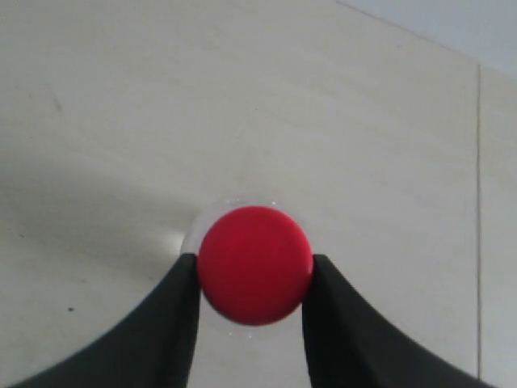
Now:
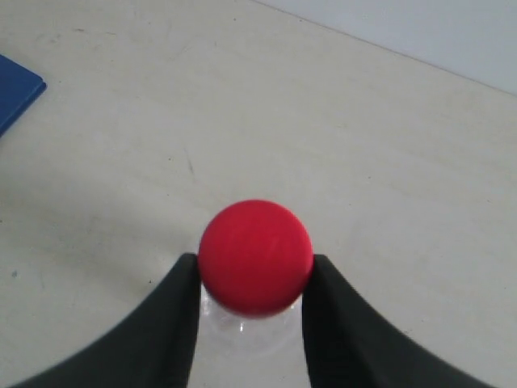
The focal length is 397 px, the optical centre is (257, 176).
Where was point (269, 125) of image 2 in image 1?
[151, 57]
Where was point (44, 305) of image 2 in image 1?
out of view
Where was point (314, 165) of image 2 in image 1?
[203, 99]
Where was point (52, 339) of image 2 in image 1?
out of view
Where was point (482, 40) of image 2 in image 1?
out of view
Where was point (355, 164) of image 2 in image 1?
[246, 97]
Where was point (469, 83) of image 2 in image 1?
[355, 13]
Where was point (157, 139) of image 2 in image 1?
[17, 75]
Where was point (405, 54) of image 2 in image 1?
out of view
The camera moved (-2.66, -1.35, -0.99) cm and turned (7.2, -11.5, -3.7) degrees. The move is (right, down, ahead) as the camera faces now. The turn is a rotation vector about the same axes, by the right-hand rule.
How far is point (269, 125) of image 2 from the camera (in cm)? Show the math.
Same point in image 1: (151, 57)
Lens distortion: small
Without the rotation = (151, 57) rotated by (-7.2, 11.5, 3.7) degrees = (241, 109)
Shift in x = 241 - 269 = -28 px
Pixels from centre = 241 - 257 = -16 px
Depth = (focal length · move right - pixels from centre · move ahead) / shift = (397 · (-2.66) - (-16) · (-0.99)) / (-28) = (-1056.02 - 15.84) / (-28) = -1071.86 / (-28) = 38.3 cm
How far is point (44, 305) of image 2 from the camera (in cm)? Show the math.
Same point in image 1: out of view, so can't triangulate
Depth ≈ 30.9 cm
